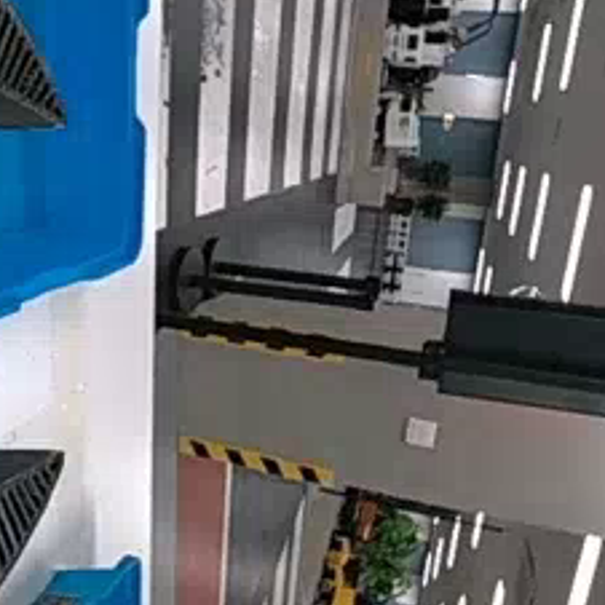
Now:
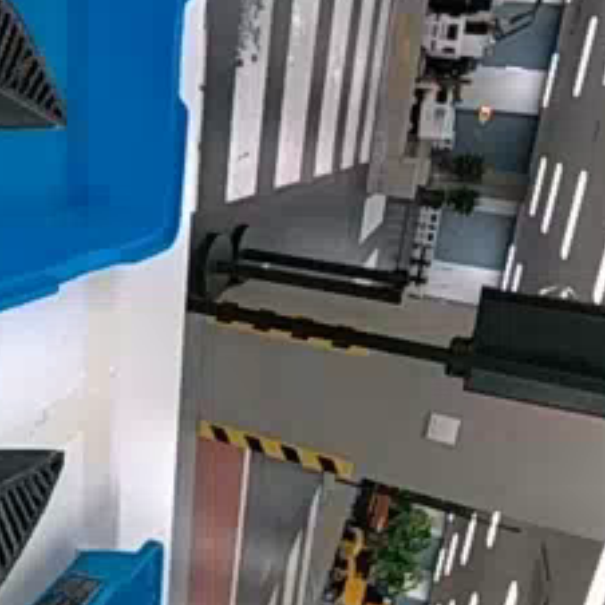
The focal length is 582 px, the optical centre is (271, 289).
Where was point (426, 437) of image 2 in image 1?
[405, 442]
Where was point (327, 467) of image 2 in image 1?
[309, 477]
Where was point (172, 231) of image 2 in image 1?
[135, 246]
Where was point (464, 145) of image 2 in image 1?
[430, 153]
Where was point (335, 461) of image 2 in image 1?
[316, 471]
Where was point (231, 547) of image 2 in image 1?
[216, 562]
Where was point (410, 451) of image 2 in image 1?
[390, 456]
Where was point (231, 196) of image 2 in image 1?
[201, 211]
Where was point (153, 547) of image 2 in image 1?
[131, 562]
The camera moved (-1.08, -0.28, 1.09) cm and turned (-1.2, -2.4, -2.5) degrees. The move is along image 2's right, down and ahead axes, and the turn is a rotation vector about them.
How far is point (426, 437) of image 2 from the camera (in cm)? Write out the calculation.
Match in image 1: (405, 442)
Lens distortion: small
Corrected for the turn = (405, 442) rotated by (1.2, 2.4, 2.5) degrees = (424, 437)
Disparity in x = 424 - 426 = -2 px, too small to triangulate
Depth ≈ 258.4 cm
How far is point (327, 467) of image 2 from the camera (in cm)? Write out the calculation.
Match in image 1: (309, 477)
Lens distortion: small
Corrected for the turn = (309, 477) rotated by (1.2, 2.4, 2.5) degrees = (325, 466)
Disparity in x = 325 - 327 = -2 px, too small to triangulate
Depth ≈ 279.5 cm
